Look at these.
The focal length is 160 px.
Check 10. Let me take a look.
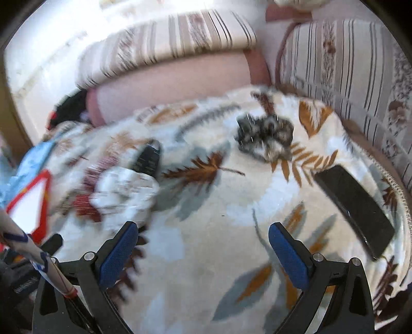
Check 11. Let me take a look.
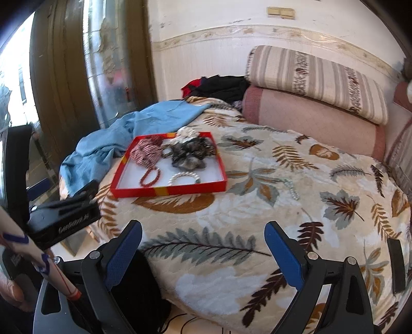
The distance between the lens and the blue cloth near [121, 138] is 481 millimeters.
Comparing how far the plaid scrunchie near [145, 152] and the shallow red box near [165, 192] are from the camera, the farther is the plaid scrunchie.
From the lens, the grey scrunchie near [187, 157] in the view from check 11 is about 385 millimeters away.
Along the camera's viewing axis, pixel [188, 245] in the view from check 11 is 246 millimeters out.
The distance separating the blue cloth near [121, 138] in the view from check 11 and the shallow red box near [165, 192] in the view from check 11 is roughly 304 millimeters.
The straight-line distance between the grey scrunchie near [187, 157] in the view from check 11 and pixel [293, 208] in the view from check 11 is 275 millimeters.
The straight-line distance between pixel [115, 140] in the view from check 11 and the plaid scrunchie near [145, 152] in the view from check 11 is 157 millimeters.
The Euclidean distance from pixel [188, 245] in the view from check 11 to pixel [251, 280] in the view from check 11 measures 118 millimeters.
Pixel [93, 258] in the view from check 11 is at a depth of 63 millimeters.
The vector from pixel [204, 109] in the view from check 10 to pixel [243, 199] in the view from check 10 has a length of 319 millimeters.
